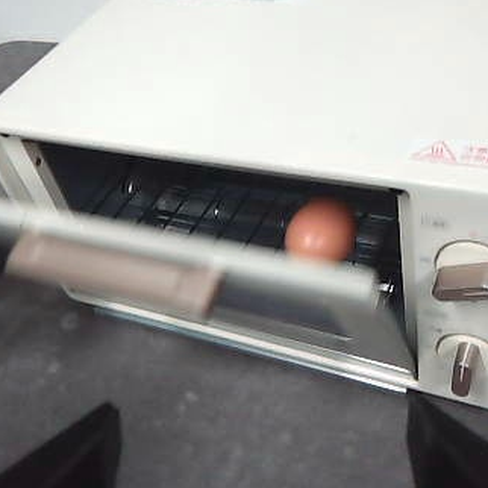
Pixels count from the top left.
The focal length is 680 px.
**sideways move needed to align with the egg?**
right by 0.039m

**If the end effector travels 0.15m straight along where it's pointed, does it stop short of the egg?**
yes

